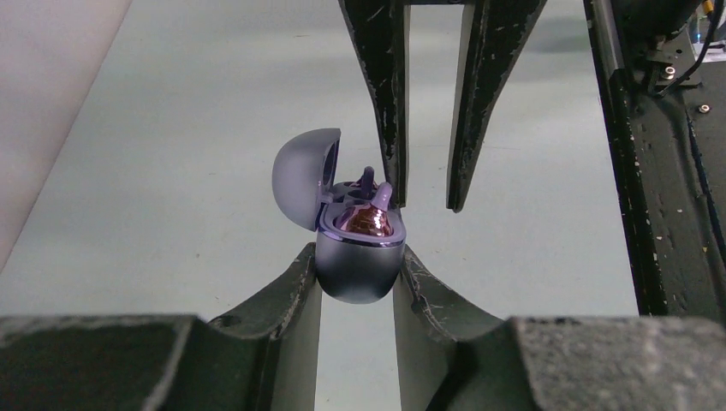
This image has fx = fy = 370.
What's the distance from my viewpoint to point (309, 85), in mm? 495
What's the distance from my viewpoint to point (699, 282), in mm? 339
What's the distance from my viewpoint to point (461, 83), in mm? 107
What's the distance from my viewpoint to point (533, 193), in mm? 397
What's the distance from my viewpoint to point (98, 86), in mm? 546
What's the distance from my viewpoint to point (110, 265), in mm? 426
Estimate how far from the lens point (675, 178) is. Report lengths in mm. 380
